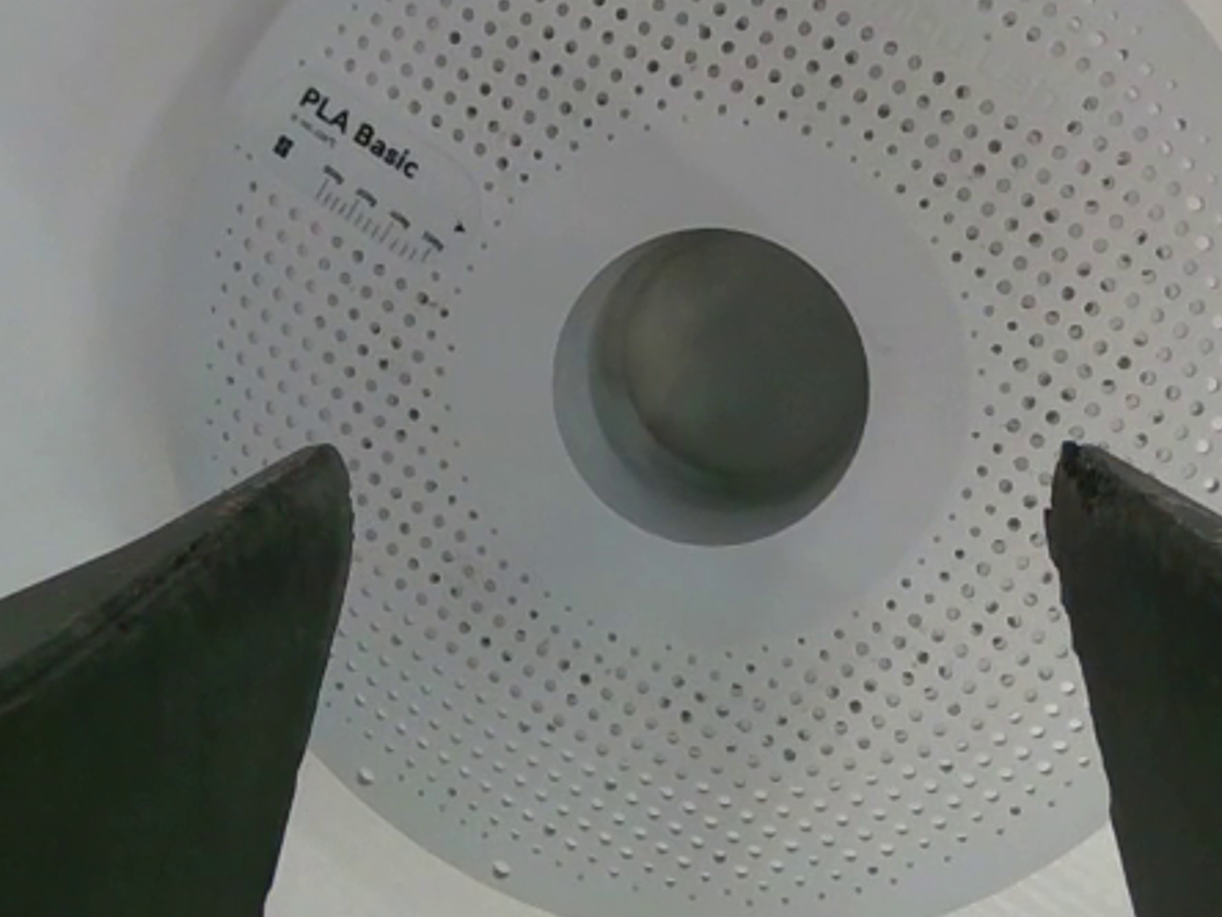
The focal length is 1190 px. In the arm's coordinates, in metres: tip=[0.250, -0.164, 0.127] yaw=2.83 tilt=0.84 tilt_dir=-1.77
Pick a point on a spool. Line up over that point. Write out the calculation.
Spool: pixel (741, 199)
Spot straight below the gripper: (774, 384)
Error right in the picture ≈ 0.000 m
Error up in the picture ≈ 0.038 m
Picture right, in the arm's axes = (cos(yaw), sin(yaw)) = (cos(2.83), sin(2.83)) = (-0.952, 0.307)
Picture up, in the arm's axes = (-sin(yaw), cos(yaw)) = (-0.307, -0.952)
Move = error right × picture right + error up × picture up = 0.000 × (-0.952, 0.307) + 0.038 × (-0.307, -0.952) = (-0.012, -0.036) m
New position = tip + move = (0.250, -0.164) + (-0.012, -0.036) = (0.238, -0.200) m
Distance to move = √((-0.012)² + (-0.036)²) = 0.038 m
Lined up already (within 0.02 m)? 0.038 ≥ 0.02, so no
